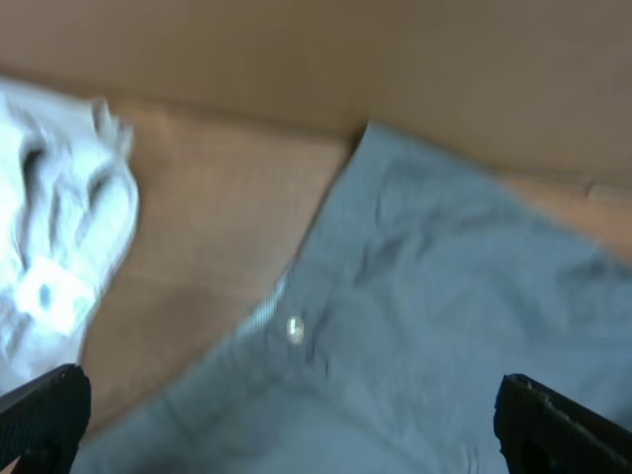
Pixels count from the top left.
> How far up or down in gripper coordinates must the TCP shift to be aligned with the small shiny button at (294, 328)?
16.1 centimetres down
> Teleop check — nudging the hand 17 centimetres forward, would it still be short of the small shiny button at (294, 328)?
yes
